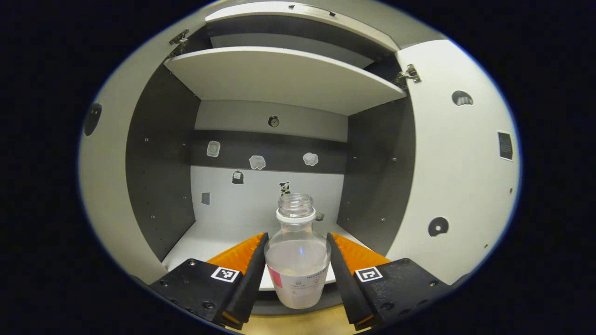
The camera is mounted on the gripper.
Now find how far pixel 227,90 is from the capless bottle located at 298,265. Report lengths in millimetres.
428

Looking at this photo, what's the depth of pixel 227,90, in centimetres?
30.8

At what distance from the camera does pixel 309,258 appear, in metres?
0.098

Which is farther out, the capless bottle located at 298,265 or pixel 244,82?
pixel 244,82

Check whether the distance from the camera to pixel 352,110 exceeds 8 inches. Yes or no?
Yes.

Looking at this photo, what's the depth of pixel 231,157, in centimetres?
40.0

